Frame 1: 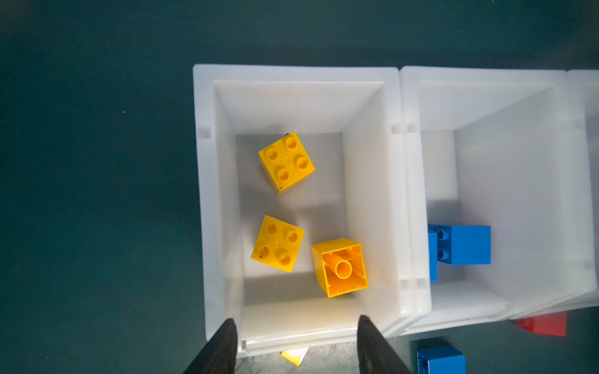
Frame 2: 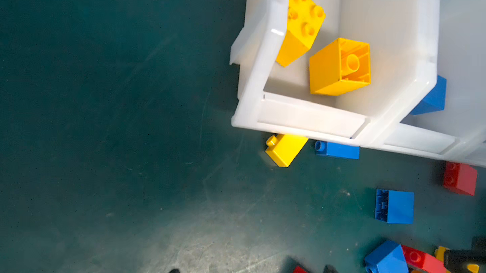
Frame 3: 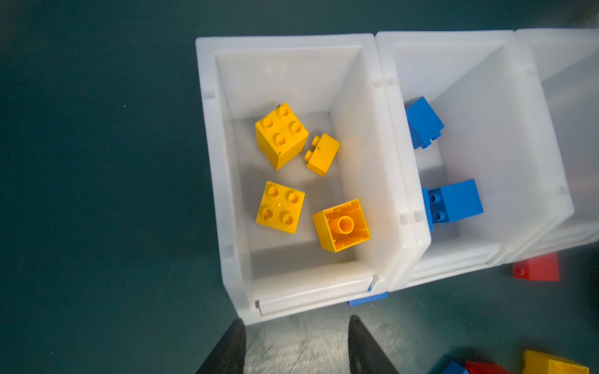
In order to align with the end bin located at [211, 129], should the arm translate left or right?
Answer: In the photo, the end bin located at [211, 129] is found to the left of the gripper.
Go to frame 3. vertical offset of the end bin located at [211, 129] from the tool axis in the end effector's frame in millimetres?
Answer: In the gripper frame, the vertical correction needed to align with the end bin located at [211, 129] is 67 mm up.
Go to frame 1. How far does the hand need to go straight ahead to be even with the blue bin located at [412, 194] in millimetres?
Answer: For the fingertips to be even with the blue bin located at [412, 194], the arm must advance 54 mm.
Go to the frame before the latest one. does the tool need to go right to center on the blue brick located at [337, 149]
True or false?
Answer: True.
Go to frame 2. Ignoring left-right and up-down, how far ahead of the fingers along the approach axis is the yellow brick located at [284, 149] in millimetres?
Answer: Moving straight along its axis, the tool tip reaches the level of the yellow brick located at [284, 149] after 100 mm.
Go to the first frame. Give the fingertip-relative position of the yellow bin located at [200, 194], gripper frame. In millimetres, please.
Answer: Using the gripper's own axes, the move from the fingertips to the yellow bin located at [200, 194] is 51 mm to the left, 40 mm up and 42 mm forward.
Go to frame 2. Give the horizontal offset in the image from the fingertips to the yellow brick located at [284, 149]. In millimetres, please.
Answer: To line the gripper up with the yellow brick located at [284, 149], it needs to move 29 mm to the right.
